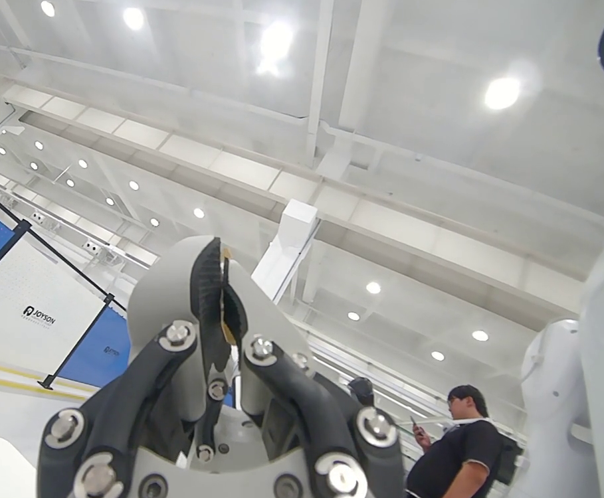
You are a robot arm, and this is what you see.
Tell me the distance from the camera to point column 73, row 417. In metres, please. Just the number.
Answer:
0.07
Work out how far point column 549, row 53 is from the camera's viewpoint. In metres, please. Just the number.
Answer:
3.02
How far does point column 492, row 300 sit from point column 550, row 28? In metres, please. Just the number.
Answer:
3.36
What distance is point column 541, row 186 from the camera at? In metres, please. Just the number.
Answer:
4.11
Depth of point column 492, row 300 from the viewer? In metres, please. Just the number.
Answer:
5.02
